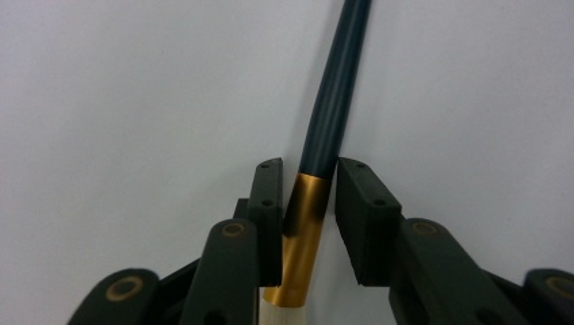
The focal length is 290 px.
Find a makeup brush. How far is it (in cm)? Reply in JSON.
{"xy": [282, 308], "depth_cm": 9.3}
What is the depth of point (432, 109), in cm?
11.0
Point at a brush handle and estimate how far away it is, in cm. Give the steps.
Pixel: (325, 132)
Edge pixels: (320, 83), (352, 91)
Size in the image = √((352 − 320)² + (91 − 83)²) = 33 px
Real size ≈ 1.2 cm
Distance from the camera = focal length × real size ÷ size in the image = 290 × 1.2 ÷ 33 = 10.5 cm
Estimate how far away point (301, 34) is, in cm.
11.3
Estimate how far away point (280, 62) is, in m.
0.113
